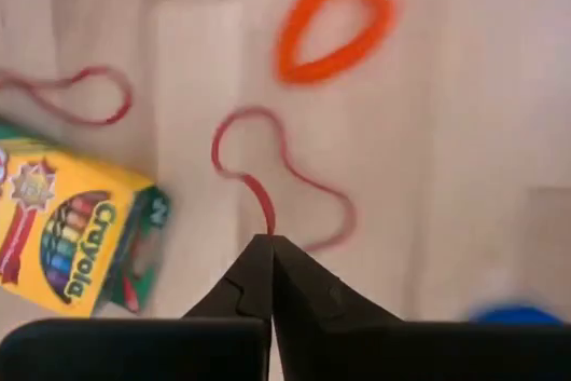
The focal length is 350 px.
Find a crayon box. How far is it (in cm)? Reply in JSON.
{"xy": [35, 215], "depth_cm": 15.7}
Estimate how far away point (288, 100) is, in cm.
16.5
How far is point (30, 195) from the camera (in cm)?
15.7
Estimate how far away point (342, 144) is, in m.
0.166
